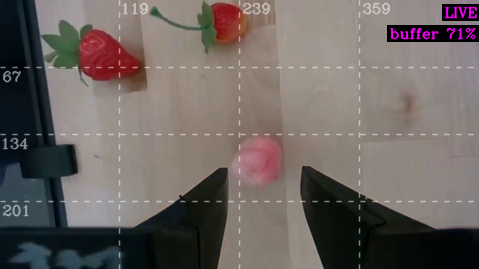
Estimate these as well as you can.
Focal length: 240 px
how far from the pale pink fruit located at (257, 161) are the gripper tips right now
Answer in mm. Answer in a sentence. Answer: That's about 30 mm.
